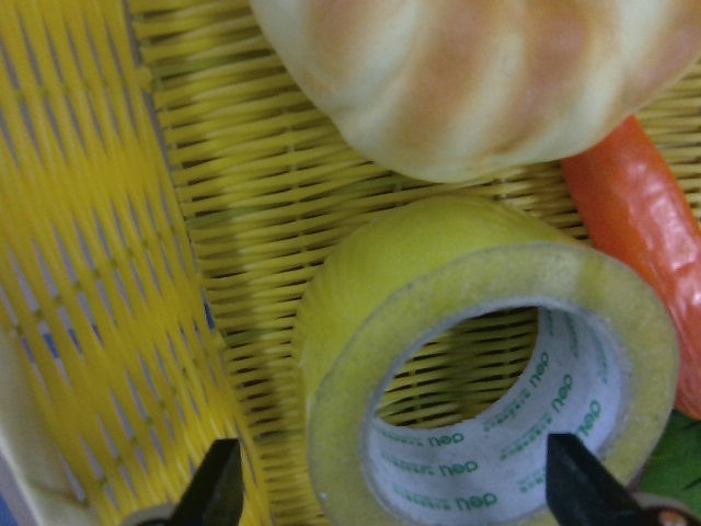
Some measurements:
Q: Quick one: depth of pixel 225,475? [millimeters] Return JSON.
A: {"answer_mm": 127}
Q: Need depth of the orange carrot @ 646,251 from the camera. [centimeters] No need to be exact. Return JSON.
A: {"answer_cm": 16}
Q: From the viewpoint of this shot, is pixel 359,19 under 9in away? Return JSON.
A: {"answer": true}
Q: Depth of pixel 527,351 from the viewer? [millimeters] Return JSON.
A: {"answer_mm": 196}
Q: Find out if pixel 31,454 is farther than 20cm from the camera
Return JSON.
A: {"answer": false}
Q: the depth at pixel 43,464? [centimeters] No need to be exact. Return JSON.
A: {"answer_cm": 11}
